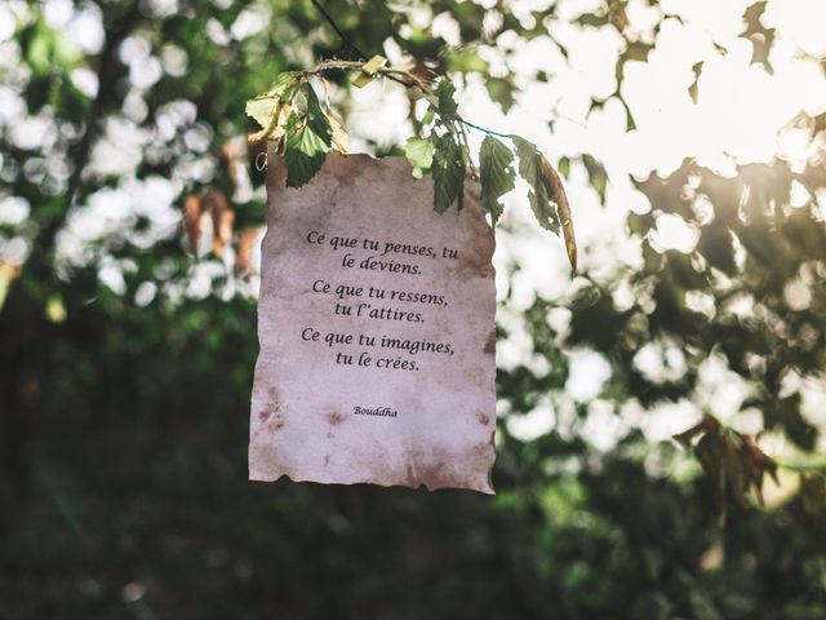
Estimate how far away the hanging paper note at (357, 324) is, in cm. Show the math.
Opposite edges: (368, 155), (368, 484)
True span: about 37.9 cm
Span in the image = 484 - 155 = 329 px
Focal length: about 900 px
Distance = focal length * true span / span in the image = 900 * 37.9 / 329 = 103.7 cm
